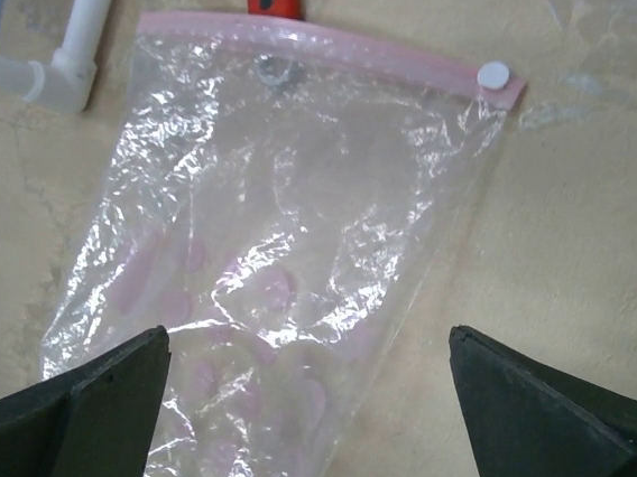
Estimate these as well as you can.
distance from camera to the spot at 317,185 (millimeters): 313
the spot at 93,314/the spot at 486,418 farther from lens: spot at 93,314
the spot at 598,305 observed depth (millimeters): 234
